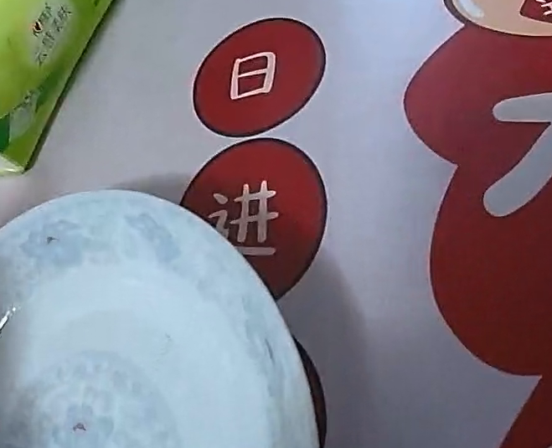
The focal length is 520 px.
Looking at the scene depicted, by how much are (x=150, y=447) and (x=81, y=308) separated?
0.180 ft

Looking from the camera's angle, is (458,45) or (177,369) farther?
(458,45)

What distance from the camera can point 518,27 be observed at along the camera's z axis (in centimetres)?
17.6

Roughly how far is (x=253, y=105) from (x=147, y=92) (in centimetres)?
5.6

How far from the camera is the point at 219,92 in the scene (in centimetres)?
20.5

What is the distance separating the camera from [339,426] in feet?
0.442

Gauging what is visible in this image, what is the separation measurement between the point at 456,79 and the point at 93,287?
0.146m

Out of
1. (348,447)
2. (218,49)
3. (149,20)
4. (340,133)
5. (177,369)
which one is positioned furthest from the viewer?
(149,20)

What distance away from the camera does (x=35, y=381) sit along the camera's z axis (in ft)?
0.553

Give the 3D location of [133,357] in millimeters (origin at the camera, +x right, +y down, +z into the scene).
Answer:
(-47, 42, 158)

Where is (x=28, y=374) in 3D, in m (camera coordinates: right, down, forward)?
(-0.094, 0.051, 0.170)

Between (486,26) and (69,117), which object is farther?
(69,117)

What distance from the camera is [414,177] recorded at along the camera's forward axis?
0.527ft

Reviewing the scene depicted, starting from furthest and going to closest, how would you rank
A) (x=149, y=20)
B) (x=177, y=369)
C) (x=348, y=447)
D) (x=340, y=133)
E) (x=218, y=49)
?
1. (x=149, y=20)
2. (x=218, y=49)
3. (x=340, y=133)
4. (x=177, y=369)
5. (x=348, y=447)

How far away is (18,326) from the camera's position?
0.577 ft

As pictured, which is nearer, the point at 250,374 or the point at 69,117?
the point at 250,374

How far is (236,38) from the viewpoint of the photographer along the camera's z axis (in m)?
0.217

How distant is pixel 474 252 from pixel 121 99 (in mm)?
166

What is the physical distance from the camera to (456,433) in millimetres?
123

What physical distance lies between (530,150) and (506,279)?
47 mm

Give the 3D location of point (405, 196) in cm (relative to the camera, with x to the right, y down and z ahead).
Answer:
(4.0, -1.0, 15.9)

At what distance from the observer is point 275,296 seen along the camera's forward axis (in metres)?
0.159

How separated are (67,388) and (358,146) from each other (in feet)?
0.429
